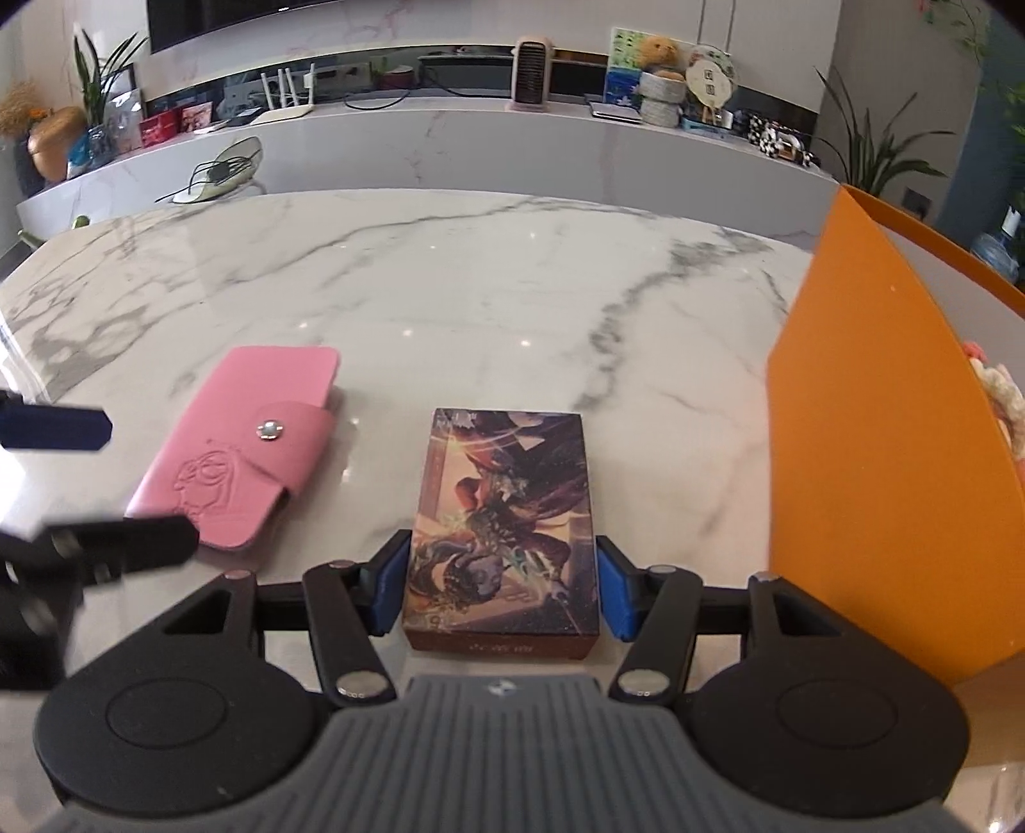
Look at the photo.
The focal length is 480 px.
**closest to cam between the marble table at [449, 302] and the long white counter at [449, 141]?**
The marble table is in front.

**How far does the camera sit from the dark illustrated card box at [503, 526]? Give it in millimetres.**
I'd estimate 133 mm.

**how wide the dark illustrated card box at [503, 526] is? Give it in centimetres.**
Something like 5.0 cm.

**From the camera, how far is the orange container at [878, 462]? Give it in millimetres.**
107 mm or so.

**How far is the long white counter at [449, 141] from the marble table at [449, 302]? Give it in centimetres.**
119.1 cm or so.

